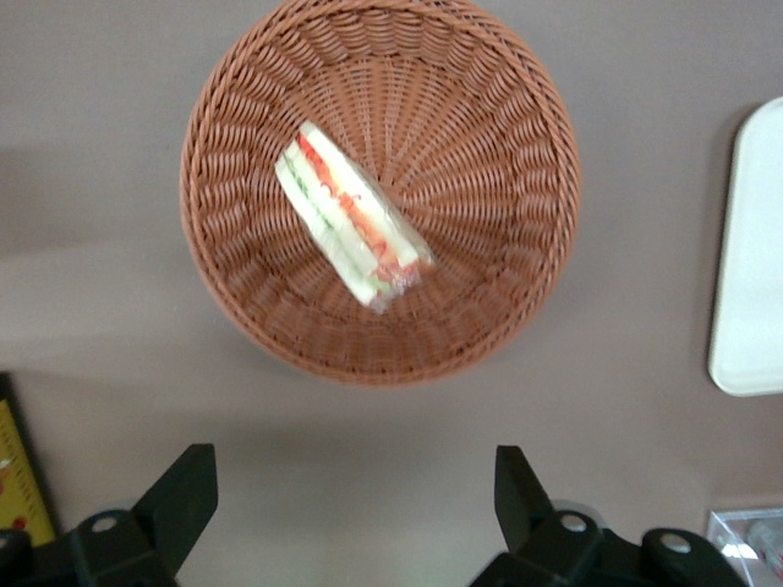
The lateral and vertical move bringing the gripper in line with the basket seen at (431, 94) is 4 centimeters to the right and 17 centimeters up.
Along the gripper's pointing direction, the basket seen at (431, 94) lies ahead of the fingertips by 23 centimeters.
